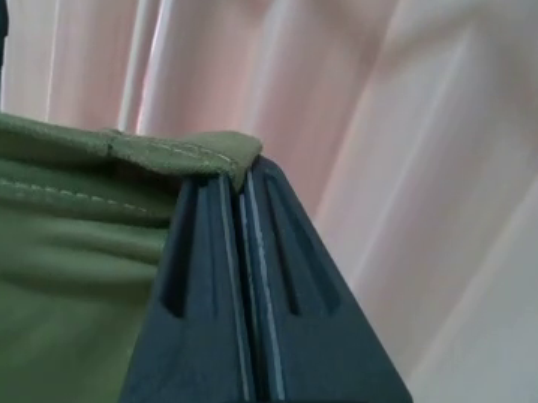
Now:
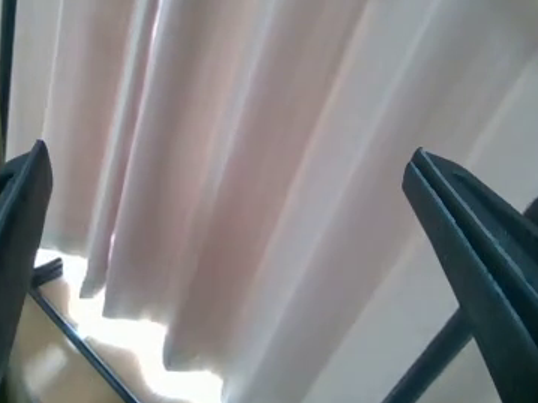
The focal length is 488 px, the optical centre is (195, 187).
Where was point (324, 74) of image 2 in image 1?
[317, 177]
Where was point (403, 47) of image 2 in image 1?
[403, 147]
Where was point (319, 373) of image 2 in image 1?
out of view
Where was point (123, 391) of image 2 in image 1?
out of view
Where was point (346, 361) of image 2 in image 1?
out of view
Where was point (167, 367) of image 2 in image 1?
out of view
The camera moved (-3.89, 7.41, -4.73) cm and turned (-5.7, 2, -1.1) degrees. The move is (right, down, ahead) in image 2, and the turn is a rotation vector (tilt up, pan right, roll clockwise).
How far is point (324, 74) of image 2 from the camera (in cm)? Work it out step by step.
In image 1: (317, 177)
Lens distortion: small
With the camera's turn undone = (317, 177) rotated by (5.7, -2, 1.1) degrees = (300, 131)
Disparity in y = 131 - 74 = 57 px
Pixels from centre = 131 - 187 = -56 px
Depth = (focal length * move down - pixels from centre * move ahead) / disparity = (488 * 7.41 - (-56) * (-4.73)) / 57 = (3616.08 - 264.88) / 57 = 3351.2 / 57 = 58.8 cm
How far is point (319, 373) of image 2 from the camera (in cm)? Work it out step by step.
In image 1: out of view, so can't triangulate
Depth by eye ≈ 81.5 cm
